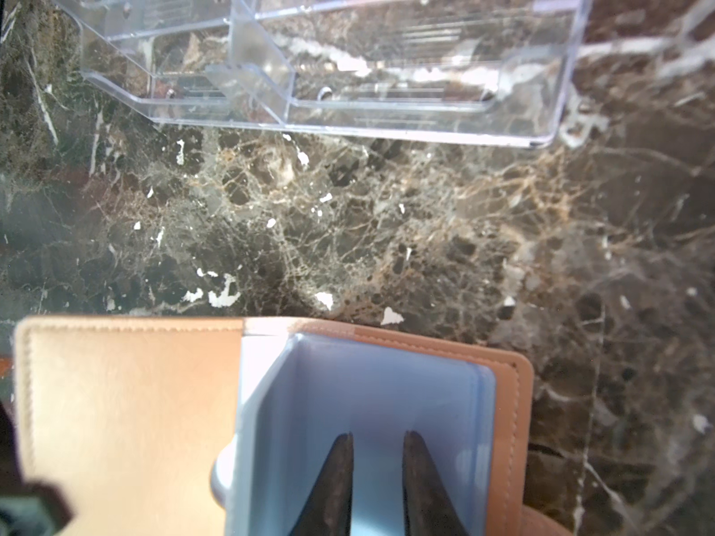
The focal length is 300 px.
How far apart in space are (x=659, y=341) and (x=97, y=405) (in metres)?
0.158

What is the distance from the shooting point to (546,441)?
8.2cm

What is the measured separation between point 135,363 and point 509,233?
120mm

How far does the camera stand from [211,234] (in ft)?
0.496

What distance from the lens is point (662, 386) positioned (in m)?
0.070

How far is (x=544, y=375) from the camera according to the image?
0.083 meters

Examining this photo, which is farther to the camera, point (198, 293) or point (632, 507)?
point (198, 293)

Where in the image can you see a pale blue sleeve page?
(368,394)

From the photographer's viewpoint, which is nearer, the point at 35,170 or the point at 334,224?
the point at 334,224

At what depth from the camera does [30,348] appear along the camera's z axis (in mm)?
89

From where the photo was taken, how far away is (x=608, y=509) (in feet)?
0.243

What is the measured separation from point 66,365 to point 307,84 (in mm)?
119

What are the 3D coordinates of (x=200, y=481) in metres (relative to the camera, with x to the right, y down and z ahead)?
(-0.053, 0.068, 0.103)

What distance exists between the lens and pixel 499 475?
8.2 centimetres

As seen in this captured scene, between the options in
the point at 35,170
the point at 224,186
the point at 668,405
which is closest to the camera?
the point at 668,405

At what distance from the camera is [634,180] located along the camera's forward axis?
0.075 meters

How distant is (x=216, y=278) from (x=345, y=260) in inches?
2.82

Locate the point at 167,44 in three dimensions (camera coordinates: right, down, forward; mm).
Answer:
(-101, -112, 171)
